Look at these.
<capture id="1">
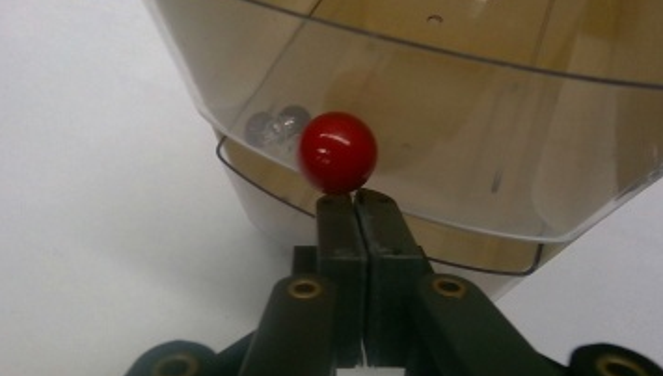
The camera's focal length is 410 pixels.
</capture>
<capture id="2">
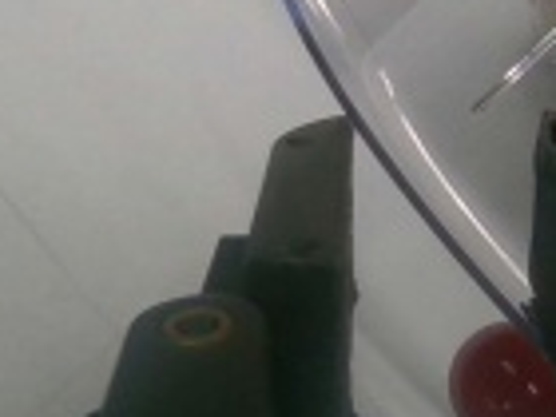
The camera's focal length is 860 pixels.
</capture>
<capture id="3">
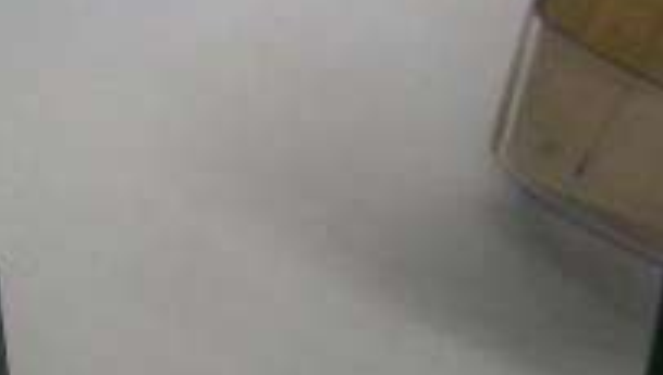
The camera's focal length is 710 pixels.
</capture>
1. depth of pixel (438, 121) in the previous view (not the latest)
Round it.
Approximately 25 cm.
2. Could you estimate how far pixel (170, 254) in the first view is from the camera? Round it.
The depth is 22 cm.
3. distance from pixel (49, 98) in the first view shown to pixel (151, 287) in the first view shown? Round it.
The distance is about 17 cm.
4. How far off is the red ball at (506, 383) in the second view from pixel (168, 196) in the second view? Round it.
approx 18 cm
